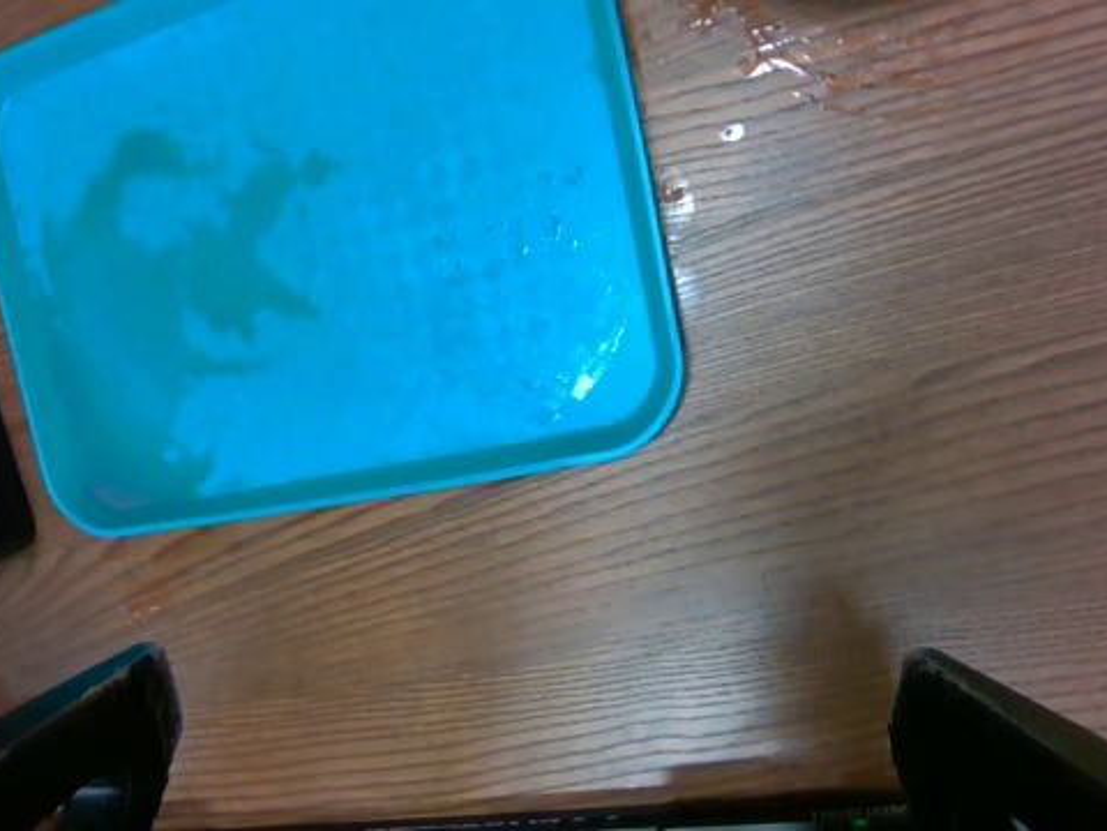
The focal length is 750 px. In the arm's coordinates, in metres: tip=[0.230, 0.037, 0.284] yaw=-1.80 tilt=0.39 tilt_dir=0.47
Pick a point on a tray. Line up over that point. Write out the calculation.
Tray: at (319, 222)
Spot straight below the gripper: (681, 407)
Error right in the image ≈ -0.201 m
Error up in the image ≈ 0.095 m
Image right, in the arm's axes = (cos(yaw), sin(yaw)) = (cos(-1.80), sin(-1.80)) = (-0.227, -0.974)
Image up, in the arm's axes = (-sin(yaw), cos(yaw)) = (0.974, -0.227)
Move = error right × image right + error up × image up = -0.201 × (-0.227, -0.974) + 0.095 × (0.974, -0.227) = (0.138, 0.174) m
Target = tip + move = (0.230, 0.037) + (0.138, 0.174) = (0.368, 0.211) m
Distance to move = √(0.138² + 0.174²) = 0.222 m
Already lined up (within 0.02 m)? 0.222 ≥ 0.02, so no
